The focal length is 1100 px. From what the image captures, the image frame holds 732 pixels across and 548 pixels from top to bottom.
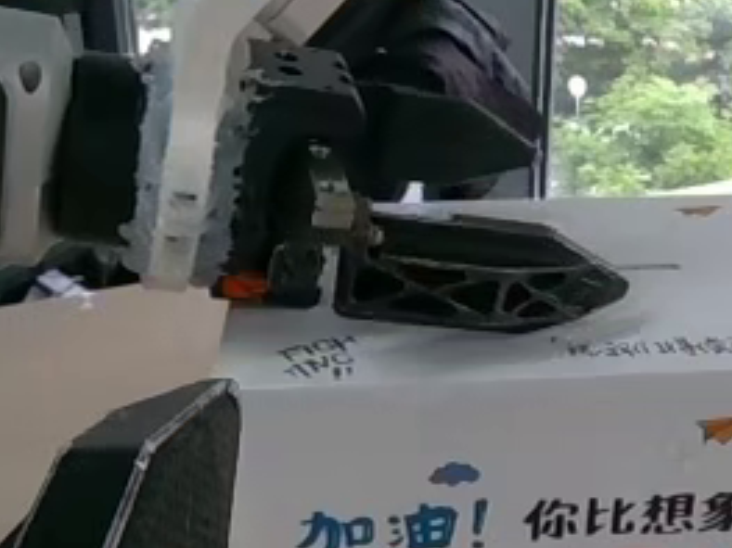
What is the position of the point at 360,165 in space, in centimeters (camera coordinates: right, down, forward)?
(-0.2, -2.6, 27.9)

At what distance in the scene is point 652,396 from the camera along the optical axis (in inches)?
10.19

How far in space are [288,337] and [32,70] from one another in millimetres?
85

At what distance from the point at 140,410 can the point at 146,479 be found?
1.3 cm

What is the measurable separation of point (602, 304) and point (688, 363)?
0.03 metres

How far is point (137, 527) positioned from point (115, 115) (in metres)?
0.21

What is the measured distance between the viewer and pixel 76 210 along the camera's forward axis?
0.27 metres

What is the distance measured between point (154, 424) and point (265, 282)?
190 millimetres

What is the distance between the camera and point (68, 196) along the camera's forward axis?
0.888ft

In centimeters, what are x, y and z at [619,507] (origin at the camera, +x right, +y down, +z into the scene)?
(6.1, 5.8, 26.8)

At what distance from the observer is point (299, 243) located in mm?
265

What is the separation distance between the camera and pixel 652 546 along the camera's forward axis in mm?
274

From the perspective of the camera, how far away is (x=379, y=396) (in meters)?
0.26

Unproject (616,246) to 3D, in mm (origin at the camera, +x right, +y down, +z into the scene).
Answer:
(71, -7, 320)

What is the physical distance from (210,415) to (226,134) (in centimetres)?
16.9

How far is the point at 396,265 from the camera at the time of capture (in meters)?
0.27

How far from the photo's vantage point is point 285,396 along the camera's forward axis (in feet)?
0.84

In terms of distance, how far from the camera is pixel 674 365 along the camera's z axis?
258 mm
